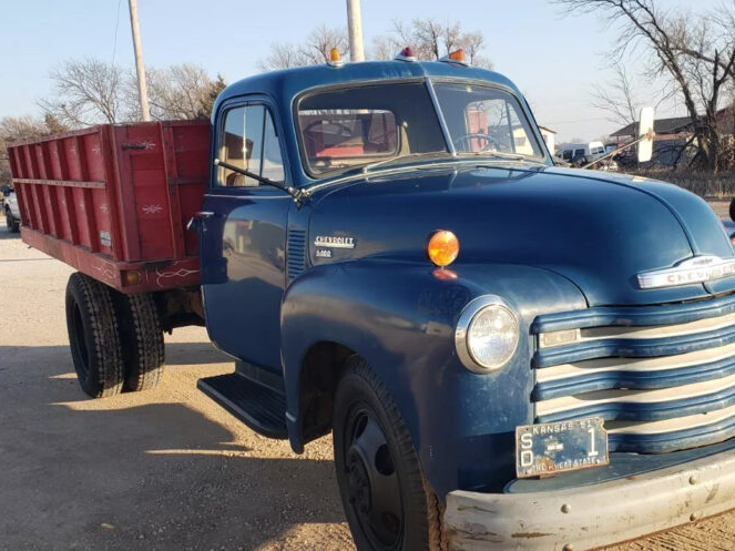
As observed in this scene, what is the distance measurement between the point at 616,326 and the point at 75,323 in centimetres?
510

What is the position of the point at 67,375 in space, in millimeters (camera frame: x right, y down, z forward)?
(-2564, 856, 7088)

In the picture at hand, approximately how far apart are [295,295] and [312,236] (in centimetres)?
43

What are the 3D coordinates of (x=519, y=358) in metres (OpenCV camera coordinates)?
(0.47, 0.26, 2.45)

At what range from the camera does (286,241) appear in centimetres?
390

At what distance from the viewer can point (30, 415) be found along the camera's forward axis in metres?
5.92

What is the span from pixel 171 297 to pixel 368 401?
11.7 ft

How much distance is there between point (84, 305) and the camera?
20.0 ft

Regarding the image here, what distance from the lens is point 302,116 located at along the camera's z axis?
4.03 m

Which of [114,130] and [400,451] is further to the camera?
[114,130]

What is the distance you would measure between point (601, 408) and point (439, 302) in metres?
0.64

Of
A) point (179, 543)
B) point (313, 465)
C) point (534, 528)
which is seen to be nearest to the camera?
point (534, 528)

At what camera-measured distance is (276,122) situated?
409 cm

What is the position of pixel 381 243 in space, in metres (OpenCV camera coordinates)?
(0.06, -0.13, 3.27)

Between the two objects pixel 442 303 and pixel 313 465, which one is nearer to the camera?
pixel 442 303

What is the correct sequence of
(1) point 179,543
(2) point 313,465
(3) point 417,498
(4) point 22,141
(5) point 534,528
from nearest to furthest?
(5) point 534,528 → (3) point 417,498 → (1) point 179,543 → (2) point 313,465 → (4) point 22,141

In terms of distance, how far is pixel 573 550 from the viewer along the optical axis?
224 centimetres

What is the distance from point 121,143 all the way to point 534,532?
3782 mm

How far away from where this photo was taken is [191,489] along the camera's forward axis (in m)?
4.34

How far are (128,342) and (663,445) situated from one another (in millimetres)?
4531

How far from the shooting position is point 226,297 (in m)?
4.66

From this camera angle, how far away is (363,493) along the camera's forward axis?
3051mm

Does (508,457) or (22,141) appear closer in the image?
(508,457)
